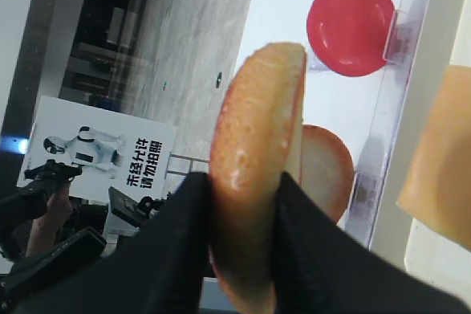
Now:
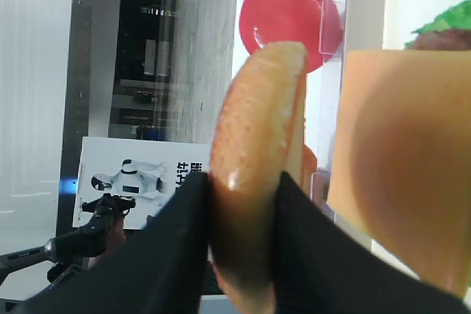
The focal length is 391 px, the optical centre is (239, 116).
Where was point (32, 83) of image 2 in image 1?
out of view
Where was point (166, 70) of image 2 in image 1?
[131, 42]
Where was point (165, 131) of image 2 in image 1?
[120, 104]
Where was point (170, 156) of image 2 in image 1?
[130, 130]
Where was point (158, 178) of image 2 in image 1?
[115, 151]
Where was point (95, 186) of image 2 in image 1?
[47, 148]
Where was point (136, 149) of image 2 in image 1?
[95, 118]
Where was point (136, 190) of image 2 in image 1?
[90, 159]
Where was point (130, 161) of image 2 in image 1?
[88, 129]
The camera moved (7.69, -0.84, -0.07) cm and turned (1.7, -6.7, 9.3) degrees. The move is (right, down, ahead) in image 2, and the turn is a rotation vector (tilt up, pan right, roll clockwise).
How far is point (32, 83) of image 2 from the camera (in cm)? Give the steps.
Same point in image 1: out of view, so can't triangulate
Estimated depth: about 551.1 cm
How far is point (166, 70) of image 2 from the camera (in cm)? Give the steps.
Same point in image 1: (131, 42)
Lens distortion: small
Without the rotation = (131, 42) rotated by (-1.7, 6.7, -9.3) degrees = (170, 70)
Shift in x = 170 - 166 = 4 px, too small to triangulate
Estimated depth: about 677.1 cm
